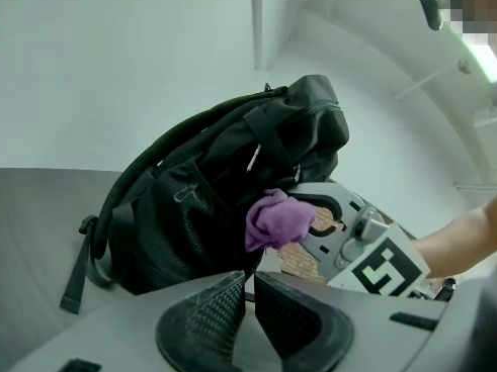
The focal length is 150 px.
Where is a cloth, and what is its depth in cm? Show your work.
Position in the image: (280, 219)
Edge pixels: (246, 220), (315, 220)
Span in pixels = 315 - 246 = 69 px
True span ≈ 8.4 cm
Depth = focal length * true span / span in pixels = 150 * 8.4 / 69 = 18.3 cm
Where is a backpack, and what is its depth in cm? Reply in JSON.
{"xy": [170, 221], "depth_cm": 17.5}
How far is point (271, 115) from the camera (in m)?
0.17
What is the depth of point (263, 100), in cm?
19.7
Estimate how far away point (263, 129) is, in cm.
17.3
